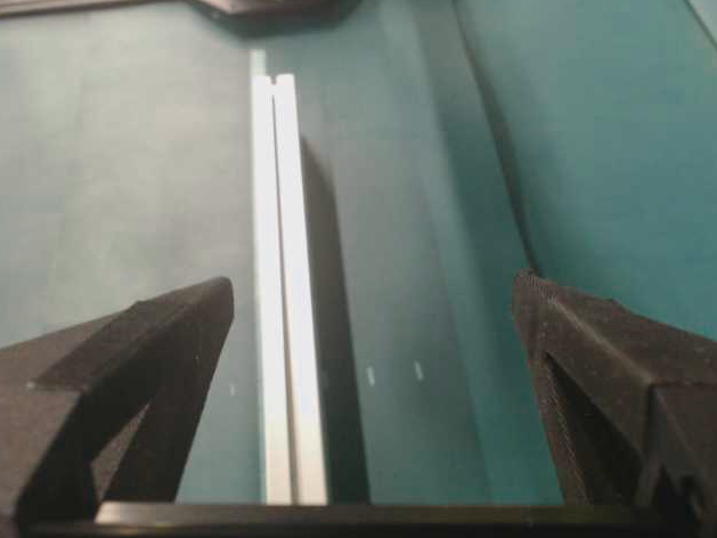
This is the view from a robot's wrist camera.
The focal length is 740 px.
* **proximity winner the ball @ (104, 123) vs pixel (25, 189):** ball not visible
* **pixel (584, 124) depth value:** 58.3 cm
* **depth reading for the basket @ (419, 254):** basket not visible
